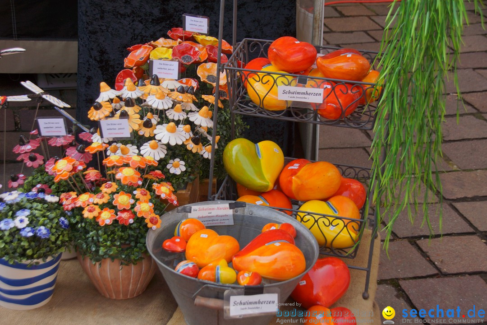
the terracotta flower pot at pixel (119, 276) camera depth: 1.59 m
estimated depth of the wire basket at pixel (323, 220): 1.69 m
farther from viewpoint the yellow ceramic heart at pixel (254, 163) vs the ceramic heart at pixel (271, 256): the yellow ceramic heart
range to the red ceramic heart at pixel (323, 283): 1.61 m
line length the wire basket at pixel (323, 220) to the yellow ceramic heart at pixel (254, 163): 0.23 m
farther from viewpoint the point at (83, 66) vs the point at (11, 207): the point at (83, 66)
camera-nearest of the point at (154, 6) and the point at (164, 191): the point at (164, 191)
